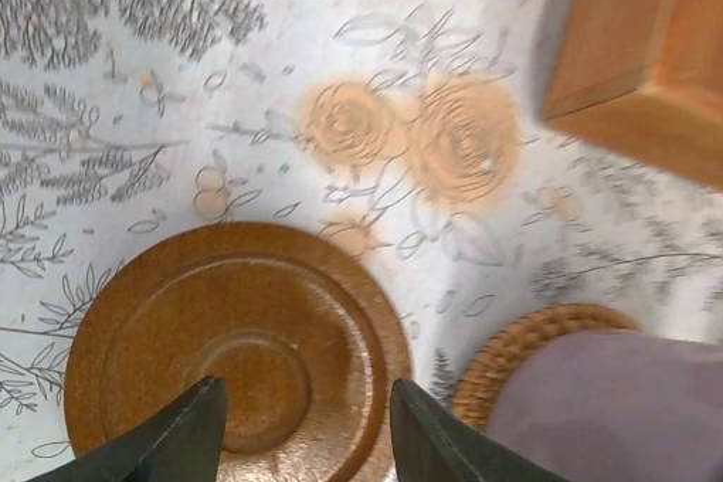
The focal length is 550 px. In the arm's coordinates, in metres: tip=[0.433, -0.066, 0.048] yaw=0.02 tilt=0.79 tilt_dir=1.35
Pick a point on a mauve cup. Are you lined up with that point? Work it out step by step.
Mauve cup: at (642, 418)
Going straight down, the gripper lands at: (285, 367)
Gap right in the picture ≈ 0.076 m
Gap up in the picture ≈ -0.004 m
Picture right, in the arm's axes = (cos(yaw), sin(yaw)) = (cos(0.02), sin(0.02)) = (1.000, 0.020)
Picture up, in the arm's axes = (-sin(yaw), cos(yaw)) = (-0.020, 1.000)
Move = gap right × picture right + gap up × picture up = 0.076 × (1.000, 0.020) + (-0.004) × (-0.020, 1.000) = (0.076, -0.002) m
Goal = tip + move = (0.433, -0.066) + (0.076, -0.002) = (0.509, -0.068) m
Distance to move = √(0.076² + (-0.002)²) = 0.076 m
Lined up (within 0.02 m)? 0.076 ≥ 0.02, so no
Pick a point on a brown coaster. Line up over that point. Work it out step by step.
Brown coaster: at (264, 308)
Going straight down, the gripper lands at: (285, 367)
Gap right in the picture ≈ -0.007 m
Gap up in the picture ≈ 0.019 m
Picture right, in the arm's axes = (cos(yaw), sin(yaw)) = (cos(0.02), sin(0.02)) = (1.000, 0.020)
Picture up, in the arm's axes = (-sin(yaw), cos(yaw)) = (-0.020, 1.000)
Move = gap right × picture right + gap up × picture up = -0.007 × (1.000, 0.020) + 0.019 × (-0.020, 1.000) = (-0.007, 0.019) m
Goal = tip + move = (0.433, -0.066) + (-0.007, 0.019) = (0.426, -0.047) m
Distance to move = √((-0.007)² + 0.019²) = 0.02025 m
Lined up already (within 0.02 m)? 0.02025 ≥ 0.02, so no
